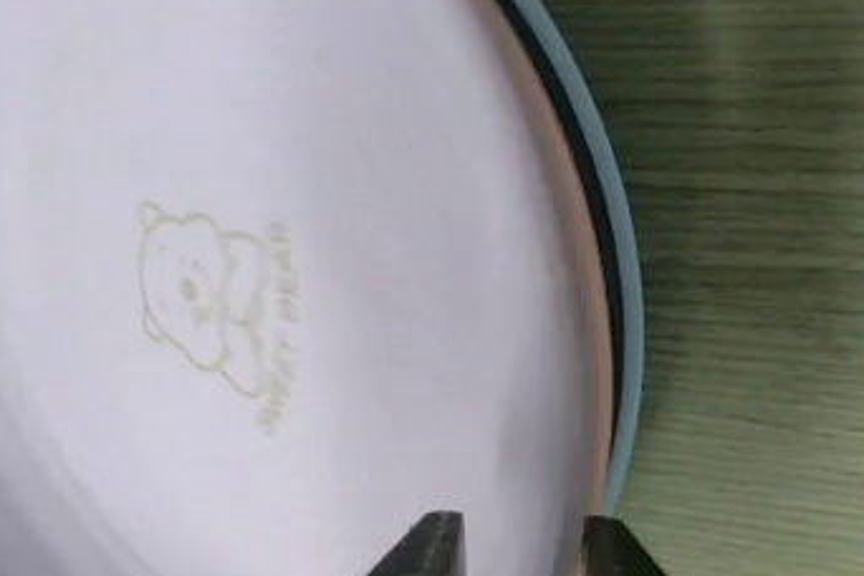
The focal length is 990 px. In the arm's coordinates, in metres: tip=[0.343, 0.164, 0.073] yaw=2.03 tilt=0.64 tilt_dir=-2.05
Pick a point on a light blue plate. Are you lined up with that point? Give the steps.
Light blue plate: at (625, 248)
Spot straight below the gripper: (554, 492)
Gap right in the image ≈ 0.007 m
Gap up in the image ≈ 0.039 m
Image right, in the arm's axes = (cos(yaw), sin(yaw)) = (cos(2.03), sin(2.03)) = (-0.443, 0.896)
Image up, in the arm's axes = (-sin(yaw), cos(yaw)) = (-0.896, -0.443)
Move = gap right · image right + gap up · image up = 0.007 · (-0.443, 0.896) + 0.039 · (-0.896, -0.443) = (-0.038, -0.011) m
Target = tip + move = (0.343, 0.164) + (-0.038, -0.011) = (0.305, 0.153) m
Distance to move = √((-0.038)² + (-0.011)²) = 0.040 m
Lined up (within 0.02 m)? 0.040 ≥ 0.02, so no
